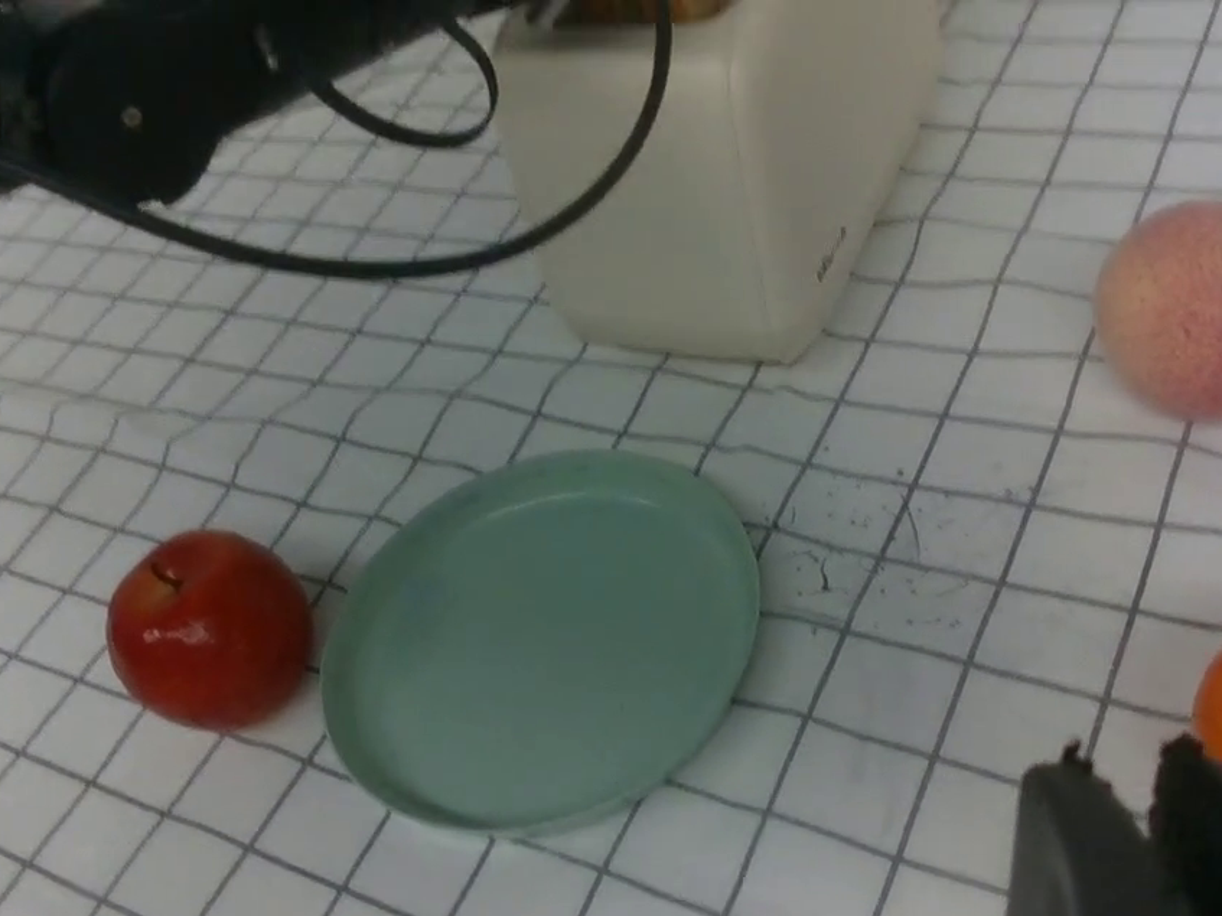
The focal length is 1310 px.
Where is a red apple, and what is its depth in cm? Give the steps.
Pixel: (207, 608)
Endpoints: (139, 561), (283, 704)
Size in pixels = sqrt((283 - 139)^2 + (704 - 561)^2) = 203 px
Actual size ≈ 8.4 cm
Distance from the camera = focal length * actual size / size in pixels = 1310 * 8.4 / 203 = 54.2 cm
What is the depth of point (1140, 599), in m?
0.481
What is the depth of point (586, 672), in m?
0.526
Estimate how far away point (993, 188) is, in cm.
65.2
